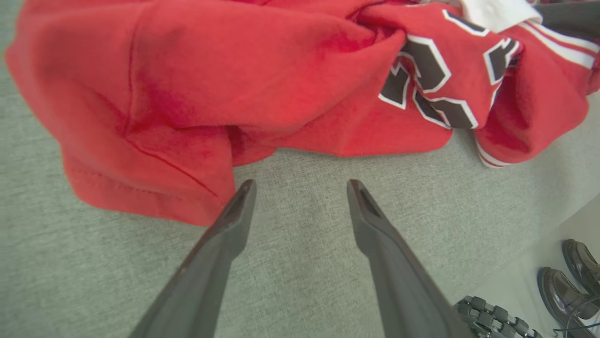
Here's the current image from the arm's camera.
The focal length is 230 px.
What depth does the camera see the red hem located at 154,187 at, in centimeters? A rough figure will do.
Roughly 9 cm.
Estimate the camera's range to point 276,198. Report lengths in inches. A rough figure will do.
Roughly 5 in from the viewpoint.
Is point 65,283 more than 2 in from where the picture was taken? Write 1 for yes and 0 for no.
1
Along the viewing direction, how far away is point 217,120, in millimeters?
Close to 84 mm.
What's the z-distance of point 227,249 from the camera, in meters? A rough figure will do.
Close to 0.07 m.
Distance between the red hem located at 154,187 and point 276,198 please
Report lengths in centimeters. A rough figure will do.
About 6 cm.
